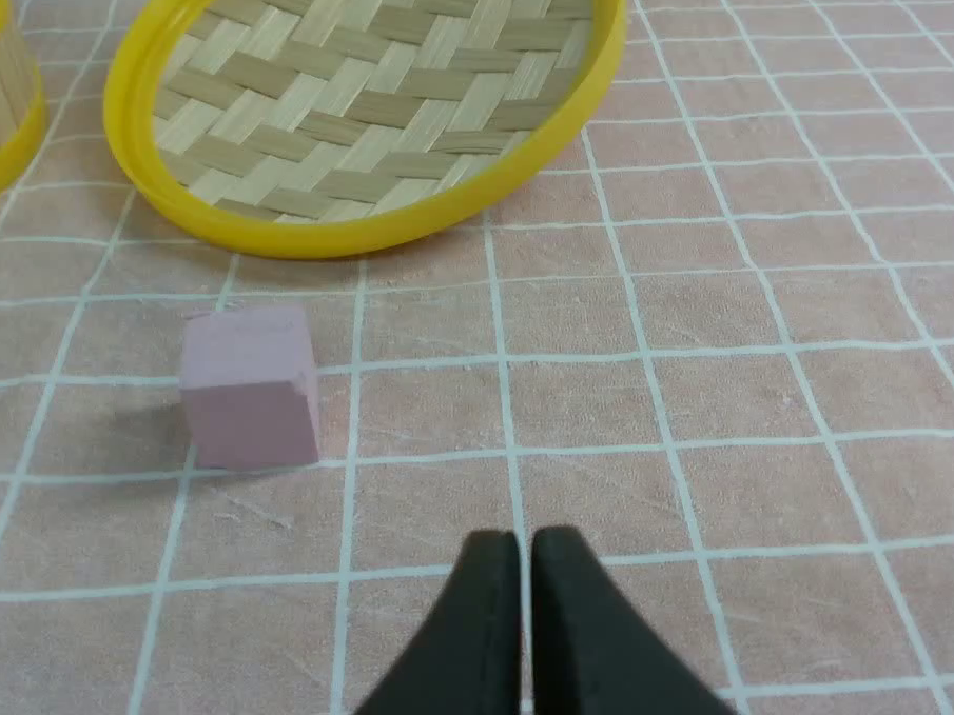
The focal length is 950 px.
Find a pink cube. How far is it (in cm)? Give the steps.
Location: (249, 374)
Edge pixels: (241, 309), (256, 468)
Size in pixels = √((256 − 241)² + (468 − 309)²) = 160 px
Actual size ≈ 4.7 cm
Distance = focal length × actual size ÷ size in pixels = 950 × 4.7 ÷ 160 = 27.9 cm
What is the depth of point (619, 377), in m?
0.31
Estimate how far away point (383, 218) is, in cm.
34.7
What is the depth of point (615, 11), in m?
0.38
